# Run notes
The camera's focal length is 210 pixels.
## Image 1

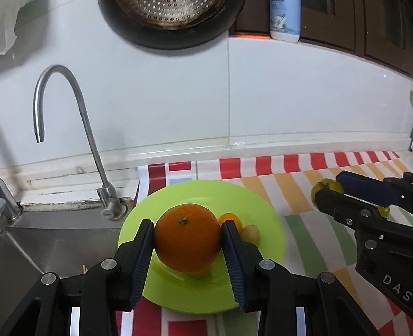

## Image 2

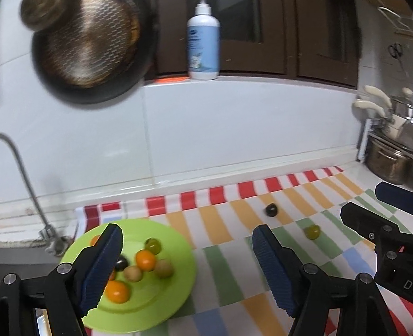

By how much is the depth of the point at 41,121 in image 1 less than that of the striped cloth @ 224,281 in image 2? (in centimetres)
14.4 cm
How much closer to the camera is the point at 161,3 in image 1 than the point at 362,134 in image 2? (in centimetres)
41.2 cm
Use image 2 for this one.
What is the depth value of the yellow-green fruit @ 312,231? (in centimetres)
33.5 cm
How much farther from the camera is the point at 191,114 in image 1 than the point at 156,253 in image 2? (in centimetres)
5.7 cm
